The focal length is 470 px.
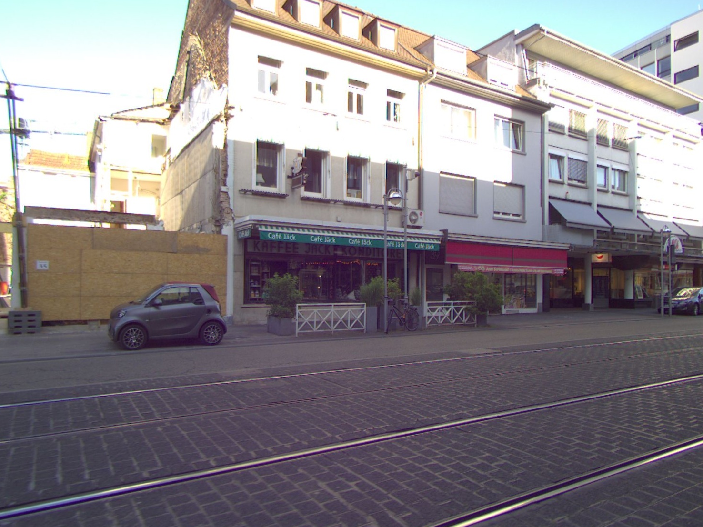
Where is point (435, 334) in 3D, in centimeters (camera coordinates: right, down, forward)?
(239, 198, 1362)

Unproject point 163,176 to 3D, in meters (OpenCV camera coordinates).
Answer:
(-9.60, -4.27, 23.44)

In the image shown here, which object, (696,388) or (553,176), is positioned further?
(553,176)

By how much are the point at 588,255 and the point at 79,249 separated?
85.6ft

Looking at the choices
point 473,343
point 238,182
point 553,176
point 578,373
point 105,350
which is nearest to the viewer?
point 578,373

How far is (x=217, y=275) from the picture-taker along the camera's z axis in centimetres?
1601

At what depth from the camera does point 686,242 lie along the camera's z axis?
36086mm

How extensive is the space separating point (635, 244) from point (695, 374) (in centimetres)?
2817

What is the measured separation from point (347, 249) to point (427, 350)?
983 cm

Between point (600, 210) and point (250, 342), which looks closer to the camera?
point (250, 342)

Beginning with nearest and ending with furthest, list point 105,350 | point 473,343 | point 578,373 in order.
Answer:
1. point 578,373
2. point 105,350
3. point 473,343

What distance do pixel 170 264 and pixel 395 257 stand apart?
9.35 m

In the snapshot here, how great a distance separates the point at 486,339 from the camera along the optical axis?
41.1 ft

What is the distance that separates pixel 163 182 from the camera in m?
23.4

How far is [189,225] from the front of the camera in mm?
18880

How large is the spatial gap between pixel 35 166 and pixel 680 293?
3799 cm

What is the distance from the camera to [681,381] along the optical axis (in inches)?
276

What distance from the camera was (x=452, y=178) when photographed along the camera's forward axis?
2256cm

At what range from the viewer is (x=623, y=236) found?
102 ft

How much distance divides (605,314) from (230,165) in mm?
18244

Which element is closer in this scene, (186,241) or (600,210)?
(186,241)

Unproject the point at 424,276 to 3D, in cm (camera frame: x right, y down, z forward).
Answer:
(327, 58, 2134)

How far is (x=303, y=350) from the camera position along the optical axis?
33.5 ft
